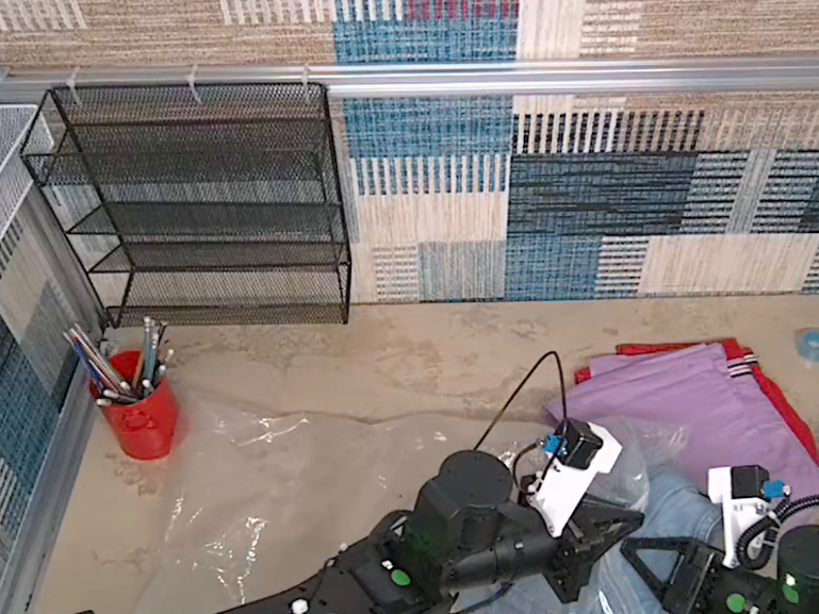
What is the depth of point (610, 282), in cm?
124.9
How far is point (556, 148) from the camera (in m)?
1.071
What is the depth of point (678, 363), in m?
1.077
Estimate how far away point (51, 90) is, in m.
0.932
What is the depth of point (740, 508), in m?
0.718
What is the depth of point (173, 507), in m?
0.982
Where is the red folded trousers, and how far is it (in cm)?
(736, 354), 110.5 cm
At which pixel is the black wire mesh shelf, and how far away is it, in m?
(195, 202), 1.118 m
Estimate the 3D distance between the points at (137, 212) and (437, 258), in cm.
42.5
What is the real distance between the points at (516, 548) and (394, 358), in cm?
56.4
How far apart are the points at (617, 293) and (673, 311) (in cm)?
9.2
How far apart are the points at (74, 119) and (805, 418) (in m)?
1.003
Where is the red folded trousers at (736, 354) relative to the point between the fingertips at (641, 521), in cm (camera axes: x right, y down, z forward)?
21.8, -16.6, 37.6
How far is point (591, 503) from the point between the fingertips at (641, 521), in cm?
6.3
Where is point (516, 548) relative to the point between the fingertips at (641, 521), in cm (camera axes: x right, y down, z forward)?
-11.9, 0.9, -7.5
